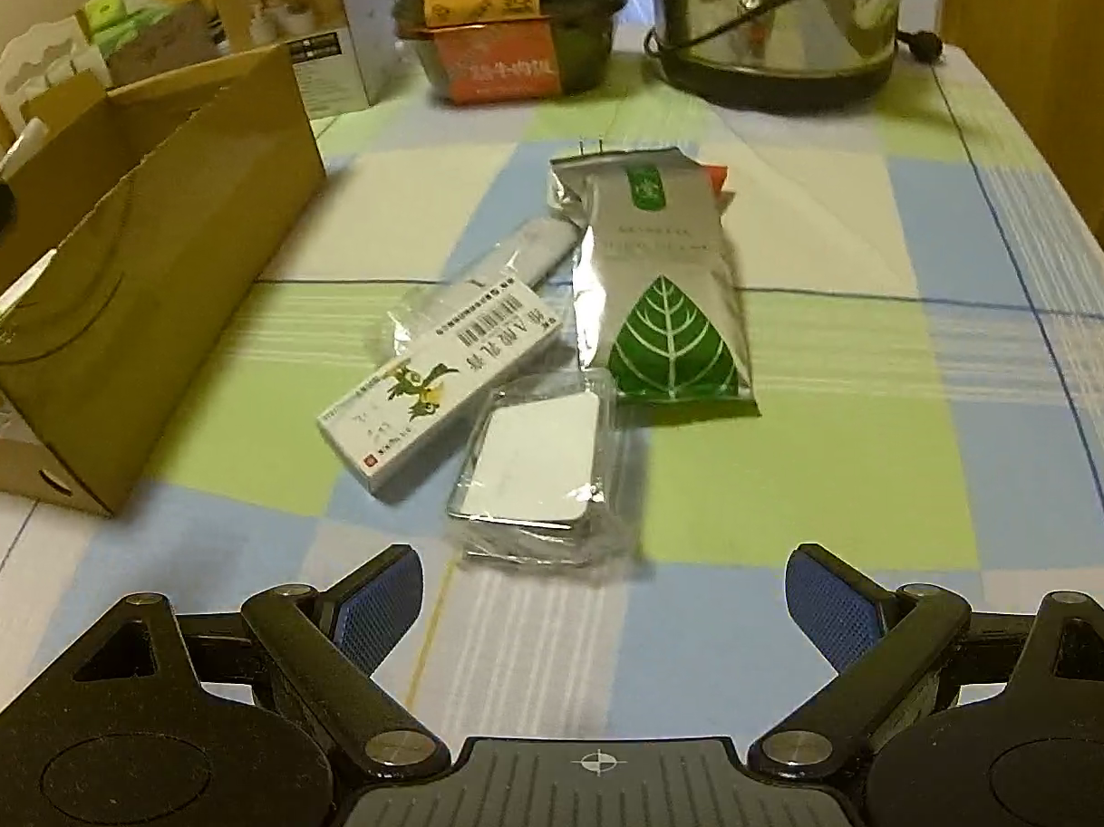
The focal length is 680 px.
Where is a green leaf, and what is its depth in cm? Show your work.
Location: (667, 354)
Edges: (668, 279), (673, 399)
Apparent span = √((673 - 668)² + (399 - 279)²) = 120 px
Physical span ≈ 5.9 cm
Distance from the camera = focal length × physical span / apparent span = 680 × 5.9 / 120 = 33.4 cm
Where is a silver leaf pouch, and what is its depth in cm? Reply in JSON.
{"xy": [656, 301], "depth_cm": 31.9}
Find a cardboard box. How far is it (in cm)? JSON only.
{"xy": [163, 190], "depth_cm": 32.1}
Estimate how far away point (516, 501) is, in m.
0.256
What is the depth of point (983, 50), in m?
0.609
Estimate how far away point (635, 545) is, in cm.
27.1
